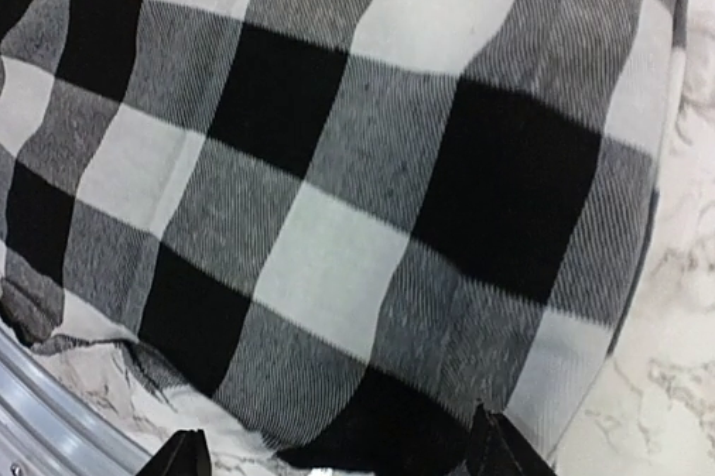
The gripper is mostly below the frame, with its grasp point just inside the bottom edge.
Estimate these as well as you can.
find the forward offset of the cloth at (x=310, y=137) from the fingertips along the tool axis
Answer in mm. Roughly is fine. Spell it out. seventy-two millimetres
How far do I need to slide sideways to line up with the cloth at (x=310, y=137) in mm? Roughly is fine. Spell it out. four millimetres left
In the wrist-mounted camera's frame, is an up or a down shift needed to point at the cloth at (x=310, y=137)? up
